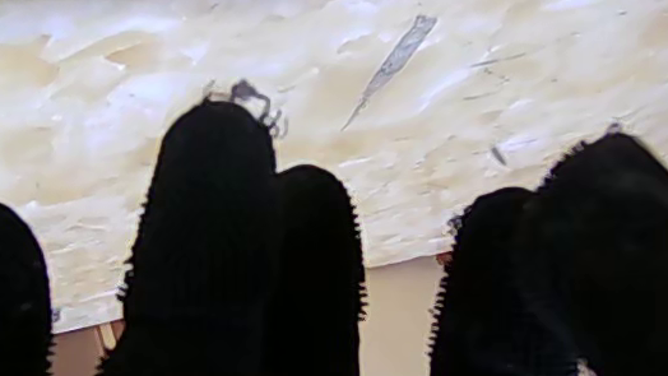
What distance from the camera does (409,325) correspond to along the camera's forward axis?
1.639 feet

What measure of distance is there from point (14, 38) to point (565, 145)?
0.282 metres

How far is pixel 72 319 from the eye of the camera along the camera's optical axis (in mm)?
383

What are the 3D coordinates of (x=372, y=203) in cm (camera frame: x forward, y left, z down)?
(35.9, -1.9, 0.9)

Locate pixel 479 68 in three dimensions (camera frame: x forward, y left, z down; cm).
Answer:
(24.9, -5.0, -4.1)

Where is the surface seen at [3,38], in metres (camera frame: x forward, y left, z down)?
(0.156, 0.074, -0.033)

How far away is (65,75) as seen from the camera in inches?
6.95

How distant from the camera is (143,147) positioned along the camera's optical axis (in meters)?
0.225

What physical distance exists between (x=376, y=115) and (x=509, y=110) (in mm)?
67

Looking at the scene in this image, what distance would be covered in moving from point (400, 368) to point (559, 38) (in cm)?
29.2

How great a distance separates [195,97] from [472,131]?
0.465 ft

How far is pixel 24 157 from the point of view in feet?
0.675

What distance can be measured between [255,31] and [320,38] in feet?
0.069

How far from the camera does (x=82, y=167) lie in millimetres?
224

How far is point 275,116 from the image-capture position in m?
0.233

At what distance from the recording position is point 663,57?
0.293m

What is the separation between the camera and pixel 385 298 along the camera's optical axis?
50.0cm
